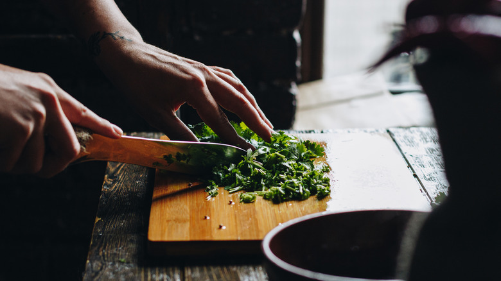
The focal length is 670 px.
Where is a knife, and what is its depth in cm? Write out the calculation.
Position in the image: (157, 153)
Edge pixels: (81, 146), (240, 159)
Apparent size = √((240 − 81)² + (159 − 146)²) = 160 px
Physical size ≈ 18.3 cm
Depth = focal length × physical size / apparent size = 670 × 18.3 / 160 = 76.6 cm
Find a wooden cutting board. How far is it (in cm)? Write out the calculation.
Position in the image: (259, 217)
Edge pixels: (148, 234), (404, 167)
Apparent size = √((404 − 148)² + (234 − 167)²) = 265 px
Physical size ≈ 29.2 cm
Depth = focal length × physical size / apparent size = 670 × 29.2 / 265 = 73.8 cm
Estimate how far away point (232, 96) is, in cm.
83.6
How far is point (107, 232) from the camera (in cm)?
69.3
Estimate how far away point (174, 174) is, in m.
0.801
